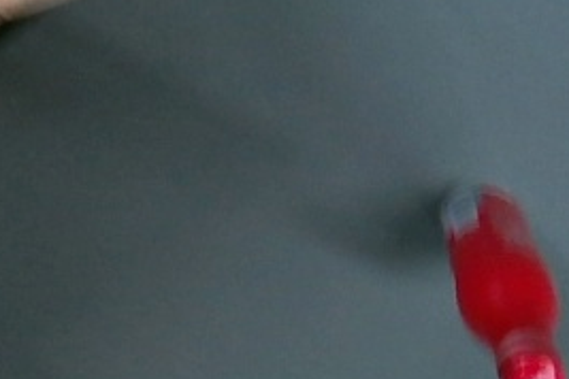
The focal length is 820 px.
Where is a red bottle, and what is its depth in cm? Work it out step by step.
Position in the image: (504, 286)
Edges: (463, 317), (552, 282)
Apparent size = √((552 − 463)² + (317 − 282)²) = 96 px
Physical size ≈ 5.2 cm
Distance from the camera = focal length × physical size ÷ apparent size = 820 × 5.2 ÷ 96 = 44.4 cm
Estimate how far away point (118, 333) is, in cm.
62.5
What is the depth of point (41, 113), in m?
0.57
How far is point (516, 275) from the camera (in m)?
0.43
